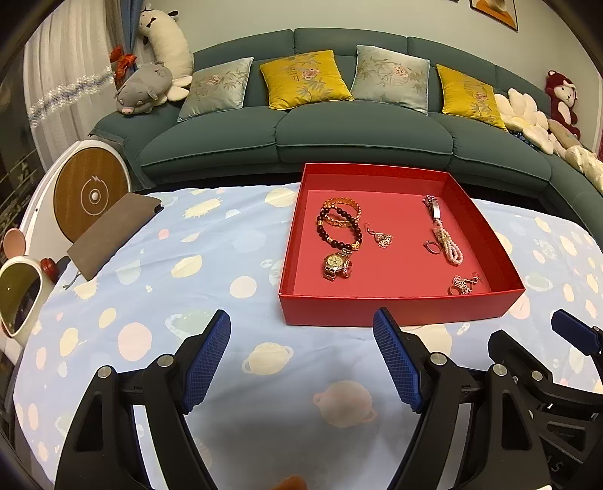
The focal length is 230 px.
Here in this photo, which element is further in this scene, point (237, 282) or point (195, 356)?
point (237, 282)

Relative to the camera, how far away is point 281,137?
2.611 ft

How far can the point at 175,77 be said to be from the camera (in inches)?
40.18

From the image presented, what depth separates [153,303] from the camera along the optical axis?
0.755 feet

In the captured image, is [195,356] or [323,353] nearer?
[195,356]

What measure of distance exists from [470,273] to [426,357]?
22.1 centimetres

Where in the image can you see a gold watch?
(335, 264)

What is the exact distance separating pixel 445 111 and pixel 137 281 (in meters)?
1.399

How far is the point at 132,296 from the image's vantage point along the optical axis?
0.236 metres

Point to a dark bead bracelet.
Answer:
[339,230]

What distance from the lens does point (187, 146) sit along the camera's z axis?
83.4 centimetres

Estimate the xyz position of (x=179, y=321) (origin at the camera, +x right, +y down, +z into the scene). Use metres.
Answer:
(-0.130, 0.071, 0.214)

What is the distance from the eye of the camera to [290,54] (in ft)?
3.370

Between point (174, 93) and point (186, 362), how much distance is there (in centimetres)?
151.8

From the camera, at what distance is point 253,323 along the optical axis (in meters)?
0.212

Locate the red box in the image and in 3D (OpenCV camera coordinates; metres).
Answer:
(399, 308), at (0.077, 0.045, 0.173)

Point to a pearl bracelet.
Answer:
(448, 245)

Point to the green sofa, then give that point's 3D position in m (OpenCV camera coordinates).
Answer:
(361, 139), at (0.210, -0.408, 0.748)

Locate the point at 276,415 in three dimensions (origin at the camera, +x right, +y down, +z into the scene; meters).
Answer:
(-0.020, 0.127, 0.150)

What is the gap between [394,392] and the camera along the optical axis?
6.09 inches

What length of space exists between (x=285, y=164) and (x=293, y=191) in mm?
570

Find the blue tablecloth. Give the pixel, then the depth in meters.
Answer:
(211, 248), 0.288 meters

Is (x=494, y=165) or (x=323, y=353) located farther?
(x=494, y=165)
